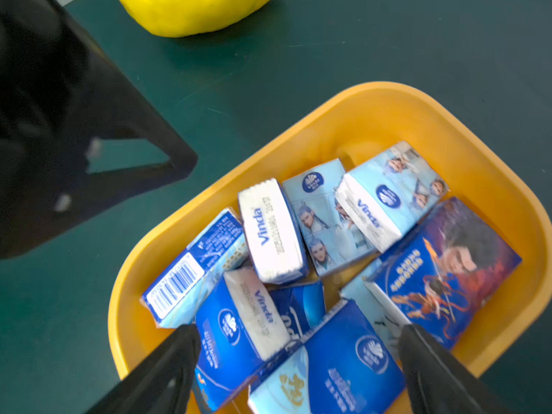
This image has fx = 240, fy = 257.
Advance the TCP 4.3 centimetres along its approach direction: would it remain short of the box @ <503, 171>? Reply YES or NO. YES.
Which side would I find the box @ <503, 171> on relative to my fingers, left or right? Right.
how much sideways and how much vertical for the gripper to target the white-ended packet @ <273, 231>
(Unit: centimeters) Left 1.0 centimetres, up 0.8 centimetres.
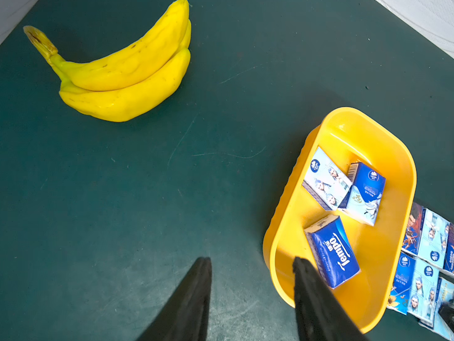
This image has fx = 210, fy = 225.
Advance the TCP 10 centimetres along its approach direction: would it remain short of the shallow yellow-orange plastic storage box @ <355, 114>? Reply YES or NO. YES.
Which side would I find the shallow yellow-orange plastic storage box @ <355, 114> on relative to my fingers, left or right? Right.
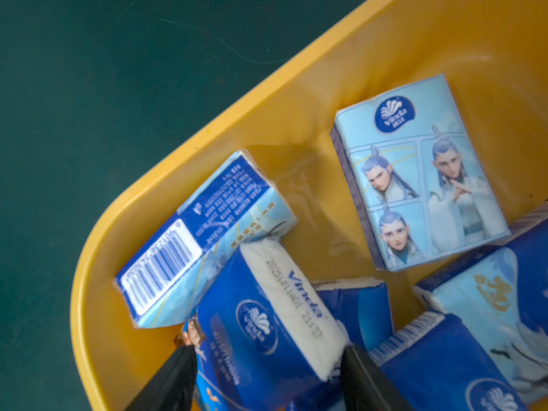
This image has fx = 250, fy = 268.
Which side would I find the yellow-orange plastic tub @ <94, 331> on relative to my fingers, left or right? Left.
